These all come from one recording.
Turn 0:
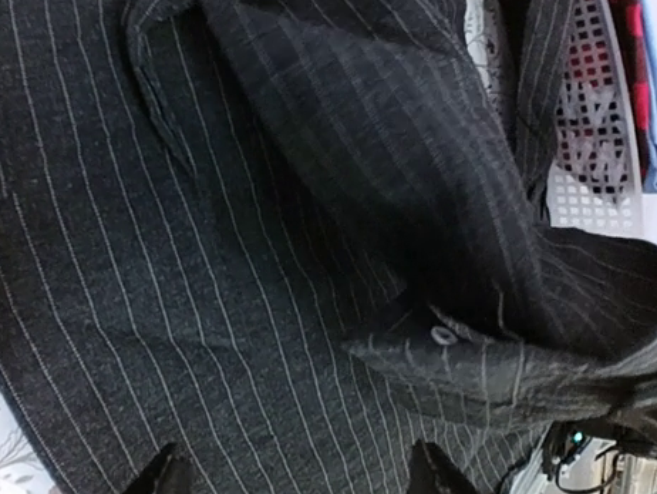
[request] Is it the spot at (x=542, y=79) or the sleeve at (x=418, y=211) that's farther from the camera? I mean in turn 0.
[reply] The spot at (x=542, y=79).
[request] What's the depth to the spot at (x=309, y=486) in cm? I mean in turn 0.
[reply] Approx. 21.0cm.
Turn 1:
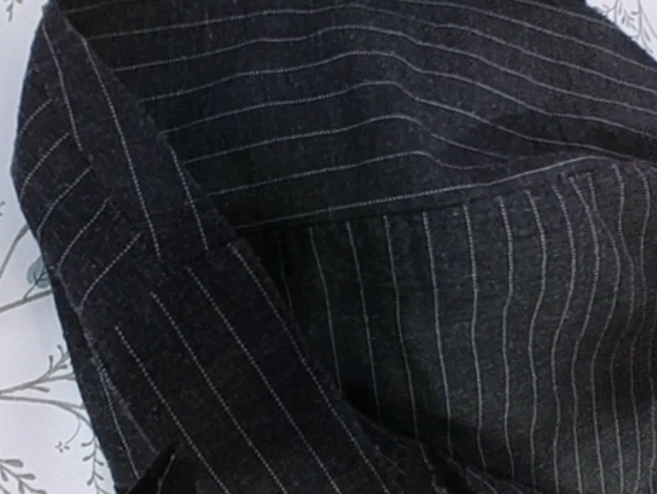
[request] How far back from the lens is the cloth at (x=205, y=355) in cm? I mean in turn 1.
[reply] Approx. 10.7cm.
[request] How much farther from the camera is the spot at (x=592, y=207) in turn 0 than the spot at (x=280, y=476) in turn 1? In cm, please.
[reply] 29.6cm.
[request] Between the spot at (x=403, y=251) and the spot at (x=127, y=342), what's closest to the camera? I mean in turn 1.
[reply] The spot at (x=127, y=342).
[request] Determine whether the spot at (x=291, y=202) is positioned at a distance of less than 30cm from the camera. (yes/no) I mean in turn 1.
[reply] Yes.
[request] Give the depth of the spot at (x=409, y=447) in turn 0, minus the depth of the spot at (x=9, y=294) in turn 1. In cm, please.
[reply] 13.5cm.
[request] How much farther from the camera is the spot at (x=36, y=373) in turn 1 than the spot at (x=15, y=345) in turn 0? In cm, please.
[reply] 2.8cm.
